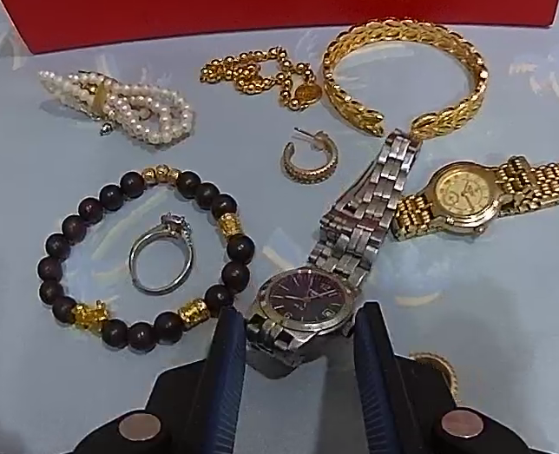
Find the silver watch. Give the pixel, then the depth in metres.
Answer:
(305, 304), 0.128 metres

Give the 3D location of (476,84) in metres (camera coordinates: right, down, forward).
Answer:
(0.069, -0.049, 0.174)

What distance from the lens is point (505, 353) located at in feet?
0.418

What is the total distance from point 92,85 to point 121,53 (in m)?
0.035

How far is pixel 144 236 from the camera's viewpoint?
0.162 m

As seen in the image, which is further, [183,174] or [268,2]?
[268,2]

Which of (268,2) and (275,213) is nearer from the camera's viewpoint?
(275,213)

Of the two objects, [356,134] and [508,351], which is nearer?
[508,351]

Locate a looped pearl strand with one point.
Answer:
(125, 113)

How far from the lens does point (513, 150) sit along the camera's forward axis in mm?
161

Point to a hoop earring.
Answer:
(312, 161)

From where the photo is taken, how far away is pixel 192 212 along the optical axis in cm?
16.6

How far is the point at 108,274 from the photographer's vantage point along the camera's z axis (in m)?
0.158

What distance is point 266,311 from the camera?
0.421 ft

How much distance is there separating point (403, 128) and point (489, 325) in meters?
0.073

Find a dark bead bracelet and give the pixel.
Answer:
[142,256]

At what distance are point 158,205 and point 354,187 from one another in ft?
0.207

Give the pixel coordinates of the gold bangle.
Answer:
(407, 78)

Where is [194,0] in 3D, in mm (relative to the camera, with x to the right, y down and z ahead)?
(-35, -90, 200)

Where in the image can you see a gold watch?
[481,195]

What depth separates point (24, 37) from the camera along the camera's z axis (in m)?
0.221

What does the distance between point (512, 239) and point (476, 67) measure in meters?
0.069

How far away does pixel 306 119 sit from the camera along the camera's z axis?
7.13 inches
